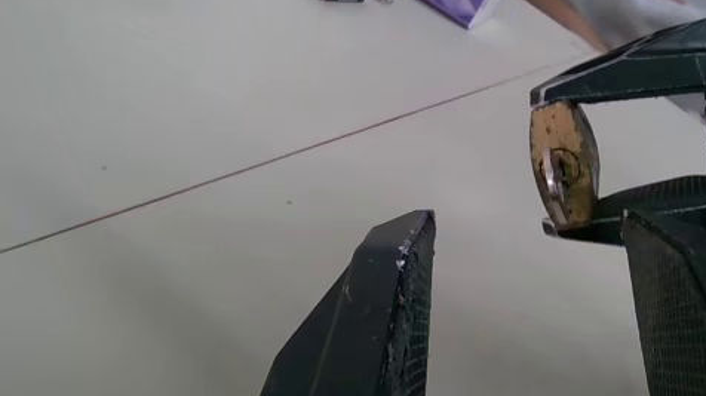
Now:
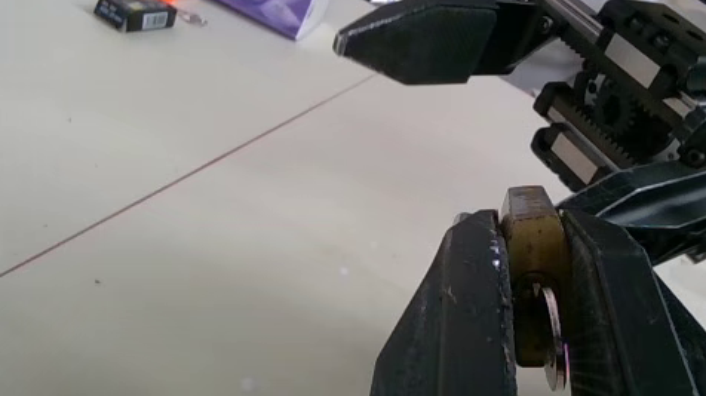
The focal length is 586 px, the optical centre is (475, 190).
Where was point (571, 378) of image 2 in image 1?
on the gripper
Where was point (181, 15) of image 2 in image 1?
out of view
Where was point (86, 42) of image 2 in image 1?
[294, 4]
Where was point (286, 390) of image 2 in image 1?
[450, 333]
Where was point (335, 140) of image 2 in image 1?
[500, 121]
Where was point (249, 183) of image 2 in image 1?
[423, 144]
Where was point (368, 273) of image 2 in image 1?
[528, 245]
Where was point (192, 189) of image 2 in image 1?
[374, 139]
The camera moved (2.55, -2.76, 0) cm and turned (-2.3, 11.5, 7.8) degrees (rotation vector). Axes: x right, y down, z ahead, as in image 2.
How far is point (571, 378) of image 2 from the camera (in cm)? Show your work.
Match in image 1: it moves with the camera, so can't triangulate
Depth by eye ≈ 7.9 cm
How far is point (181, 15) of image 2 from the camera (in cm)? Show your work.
Match in image 1: out of view, so can't triangulate
Depth by eye ≈ 45.9 cm
